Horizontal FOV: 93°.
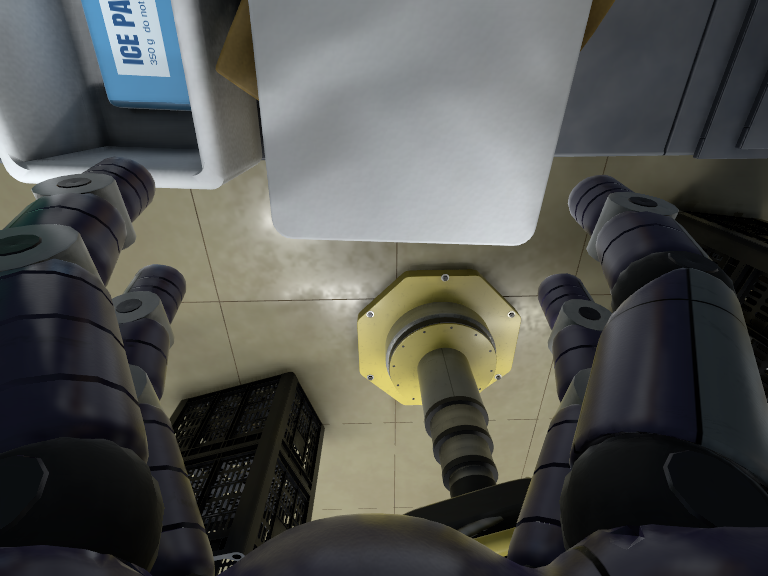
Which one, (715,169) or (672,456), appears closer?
(672,456)

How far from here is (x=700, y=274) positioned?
97 mm

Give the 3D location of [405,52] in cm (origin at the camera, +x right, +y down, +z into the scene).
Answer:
(1.2, -13.4, 20.7)

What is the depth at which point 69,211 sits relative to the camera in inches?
4.62

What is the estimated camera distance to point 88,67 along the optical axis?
1.237 feet

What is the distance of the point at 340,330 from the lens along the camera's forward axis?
129.6 centimetres

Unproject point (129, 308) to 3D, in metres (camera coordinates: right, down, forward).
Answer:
(-0.119, 0.010, 0.169)

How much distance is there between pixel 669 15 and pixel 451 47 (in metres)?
0.351

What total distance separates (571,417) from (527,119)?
0.178 meters

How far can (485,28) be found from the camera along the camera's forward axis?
20.2 cm

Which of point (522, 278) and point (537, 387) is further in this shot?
point (537, 387)

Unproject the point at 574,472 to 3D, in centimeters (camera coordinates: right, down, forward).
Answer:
(3.3, 3.2, 6.3)

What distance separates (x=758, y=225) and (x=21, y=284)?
5.238 ft

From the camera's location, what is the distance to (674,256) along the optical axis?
0.108 metres

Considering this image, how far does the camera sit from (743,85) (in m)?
0.406

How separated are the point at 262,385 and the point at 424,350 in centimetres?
64.8

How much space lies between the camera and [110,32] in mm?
339

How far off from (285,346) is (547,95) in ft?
4.070

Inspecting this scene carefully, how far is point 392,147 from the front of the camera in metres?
0.231

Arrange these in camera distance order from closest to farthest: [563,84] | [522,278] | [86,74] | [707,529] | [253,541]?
1. [707,529]
2. [563,84]
3. [86,74]
4. [253,541]
5. [522,278]

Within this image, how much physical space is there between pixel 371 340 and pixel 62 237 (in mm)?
1180

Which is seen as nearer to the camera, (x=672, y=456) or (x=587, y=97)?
(x=672, y=456)

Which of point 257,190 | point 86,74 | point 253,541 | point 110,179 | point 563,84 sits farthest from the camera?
point 257,190
